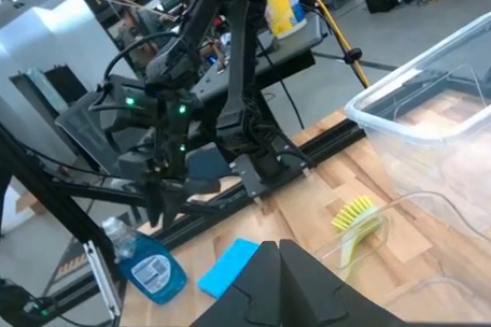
**Suppose the picture is reflected across a vertical line. Would the blue sponge then sit to the right or left of the bottle at (148, 265)? Format: JSON**
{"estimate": "left"}

**Would the small bin at (474, 118) be right of centre in a horizontally flipped copy of this image? Format: JSON**
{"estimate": "no"}

**Would choosing the blue sponge be an error if the request was for whichever of the blue sponge and the bottle at (148, 265) is further left in the image? Format: JSON**
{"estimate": "yes"}

**Would the small bin at (474, 118) get closer to the centre if the camera's view shifted left? Format: JSON**
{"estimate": "no"}

